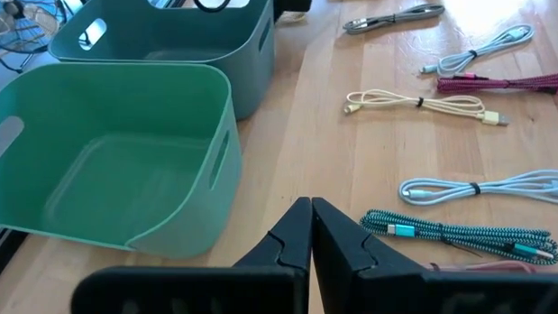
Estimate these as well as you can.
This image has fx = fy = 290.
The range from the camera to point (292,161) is 14.5 inches.
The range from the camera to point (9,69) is 85.3 inches.
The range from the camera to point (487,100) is 15.0 inches.
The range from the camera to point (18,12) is 83.7 inches.
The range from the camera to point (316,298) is 10.9 inches.
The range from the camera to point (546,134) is 13.4 inches.
